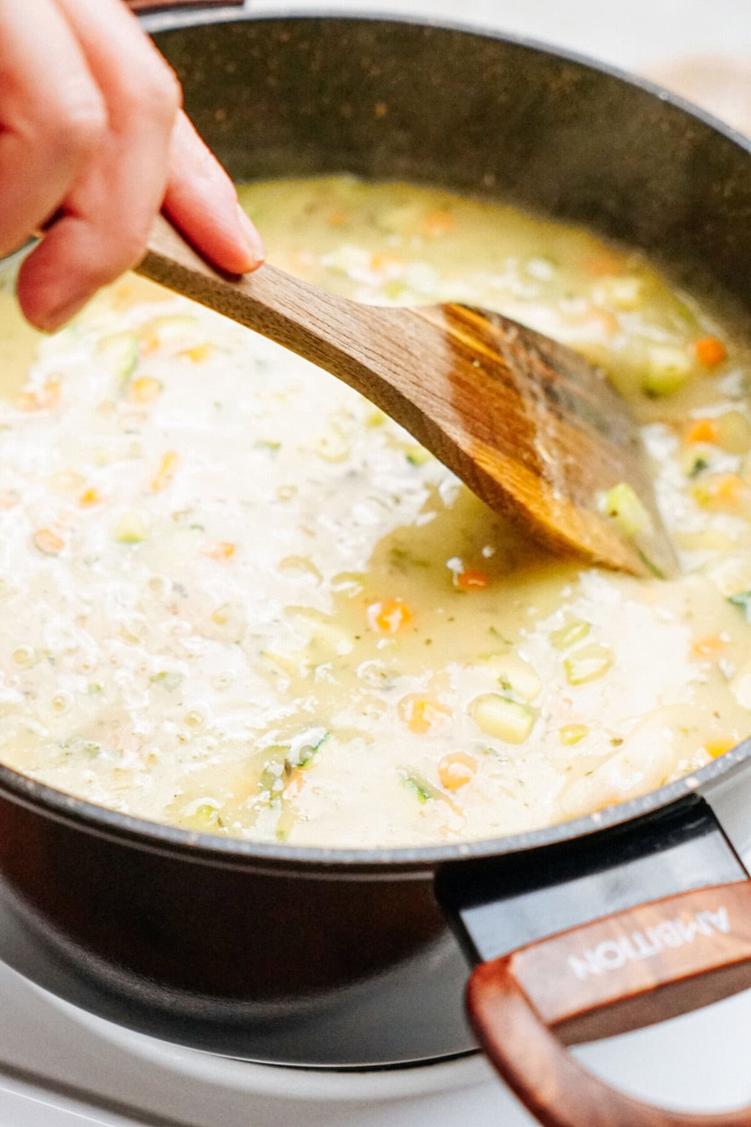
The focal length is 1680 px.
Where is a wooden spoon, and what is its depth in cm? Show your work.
Position in the image: (457, 397)
Edges: (156, 225), (673, 555)
Size in the image = √((673 - 156)² + (555 - 225)²) = 613 px
True size ≈ 18.0 cm
Distance = focal length × true size / size in the image = 1680 × 18.0 / 613 = 49.3 cm
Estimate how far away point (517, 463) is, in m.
0.492
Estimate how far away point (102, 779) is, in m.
0.454
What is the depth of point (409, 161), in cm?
65.2
